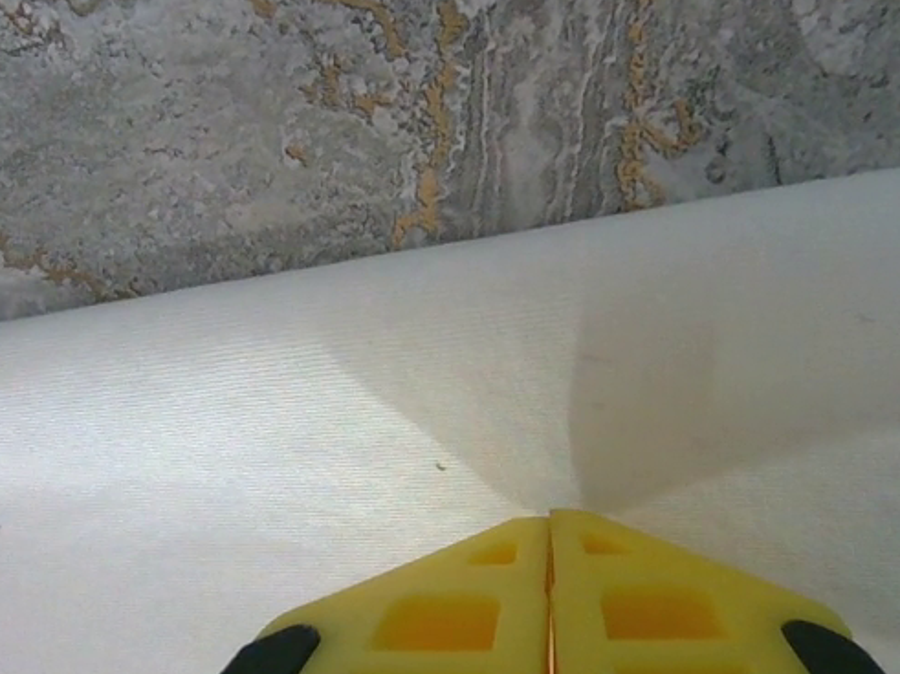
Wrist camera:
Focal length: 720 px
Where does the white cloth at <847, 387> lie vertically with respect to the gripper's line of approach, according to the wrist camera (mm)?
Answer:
Up 26 millimeters.
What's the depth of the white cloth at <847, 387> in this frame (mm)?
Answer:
81 millimeters.
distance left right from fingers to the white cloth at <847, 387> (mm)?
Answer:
Right 34 millimeters.
